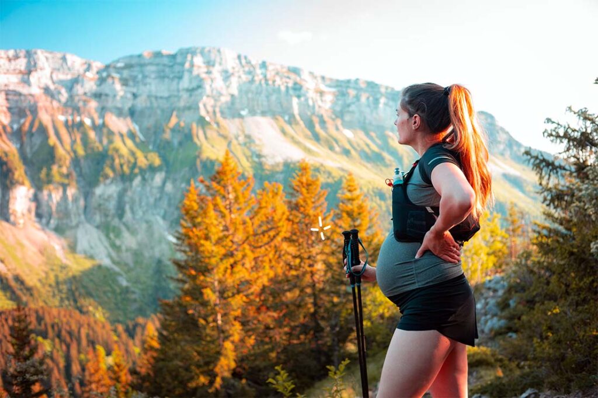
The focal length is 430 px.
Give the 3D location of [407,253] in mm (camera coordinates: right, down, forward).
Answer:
(635, 318, 2500)

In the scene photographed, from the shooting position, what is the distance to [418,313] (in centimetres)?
232

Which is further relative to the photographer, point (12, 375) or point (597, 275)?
point (12, 375)

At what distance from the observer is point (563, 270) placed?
7570 mm

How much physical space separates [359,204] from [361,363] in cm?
1947

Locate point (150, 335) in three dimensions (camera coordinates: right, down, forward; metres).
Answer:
(-9.73, 9.00, 28.17)

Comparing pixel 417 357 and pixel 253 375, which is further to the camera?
pixel 253 375

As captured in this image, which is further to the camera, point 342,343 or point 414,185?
point 342,343

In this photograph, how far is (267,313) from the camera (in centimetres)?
2123

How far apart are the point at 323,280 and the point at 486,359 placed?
35.7 feet

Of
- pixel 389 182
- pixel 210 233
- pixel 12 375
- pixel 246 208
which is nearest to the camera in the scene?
pixel 389 182

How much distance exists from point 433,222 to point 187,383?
60.4 ft

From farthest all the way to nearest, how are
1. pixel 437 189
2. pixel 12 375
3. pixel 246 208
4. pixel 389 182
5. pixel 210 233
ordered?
pixel 246 208
pixel 210 233
pixel 12 375
pixel 389 182
pixel 437 189

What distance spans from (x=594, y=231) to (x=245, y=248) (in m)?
15.7

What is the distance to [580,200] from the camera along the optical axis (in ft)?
29.0

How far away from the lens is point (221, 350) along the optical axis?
18297mm

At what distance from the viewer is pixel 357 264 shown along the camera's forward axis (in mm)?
3117

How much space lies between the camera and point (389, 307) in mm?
23906

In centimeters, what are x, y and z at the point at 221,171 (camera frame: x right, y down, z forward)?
(-417, -149, 2309)

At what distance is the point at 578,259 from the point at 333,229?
15965mm

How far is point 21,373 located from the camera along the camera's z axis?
10.5 meters

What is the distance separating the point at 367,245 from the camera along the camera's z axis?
71.3 feet

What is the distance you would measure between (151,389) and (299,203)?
1203 cm
